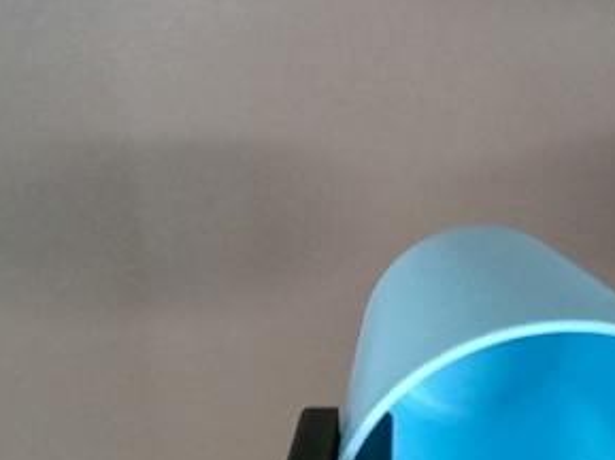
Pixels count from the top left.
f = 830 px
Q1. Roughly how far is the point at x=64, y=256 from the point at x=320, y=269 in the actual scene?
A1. 109 millimetres

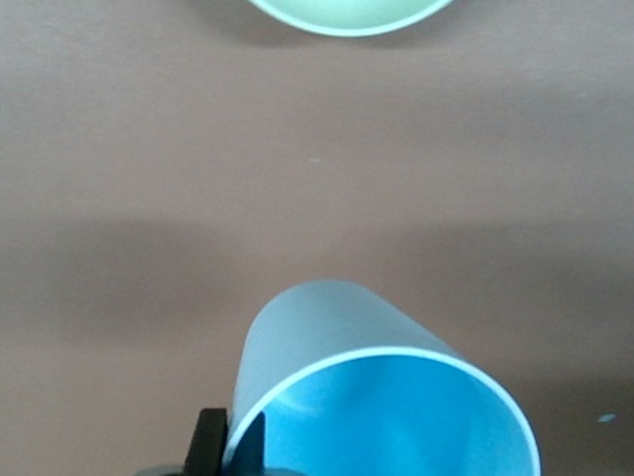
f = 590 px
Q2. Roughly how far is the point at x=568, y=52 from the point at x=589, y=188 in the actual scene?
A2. 75 millimetres

